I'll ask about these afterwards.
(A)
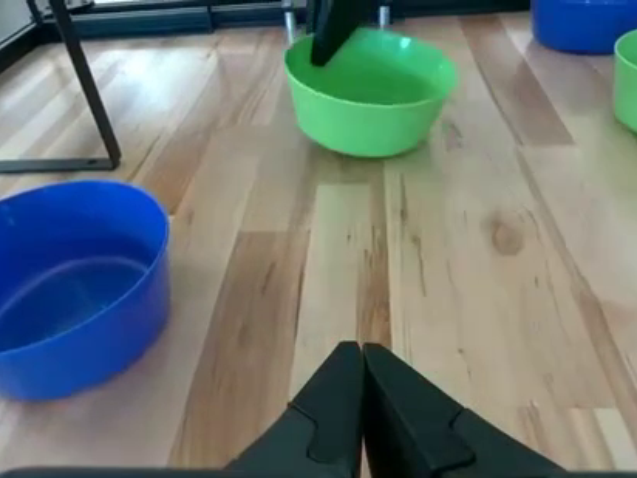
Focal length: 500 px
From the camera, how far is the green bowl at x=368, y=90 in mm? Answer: Looks like 360 mm.
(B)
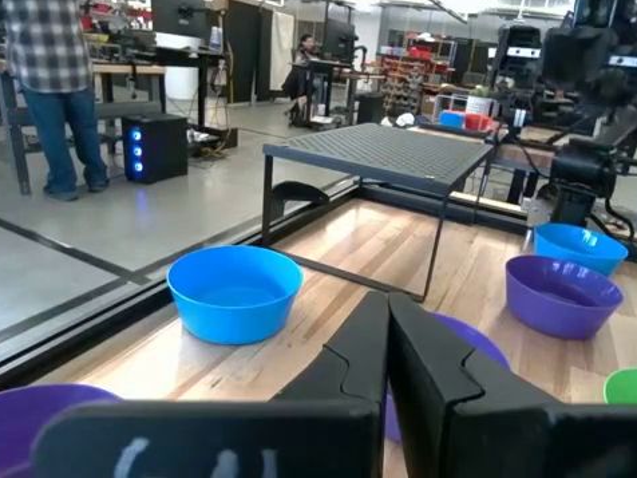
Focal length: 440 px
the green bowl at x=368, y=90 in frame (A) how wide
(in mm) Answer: It measures about 102 mm.
